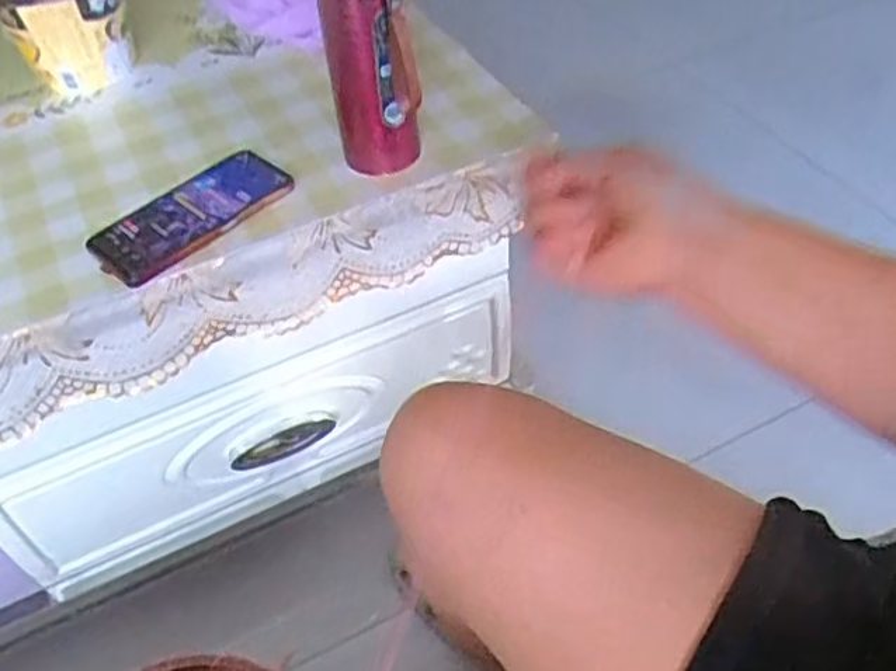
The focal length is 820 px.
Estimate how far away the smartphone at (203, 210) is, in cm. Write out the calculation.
Edges: (104, 271), (278, 167)
Actual size across the line of sight ≈ 16.9 cm
Size in pixels = sqrt((278 - 104)^2 + (271 - 167)^2) = 203 px
Depth = focal length * actual size / size in pixels = 820 * 16.9 / 203 = 68.3 cm
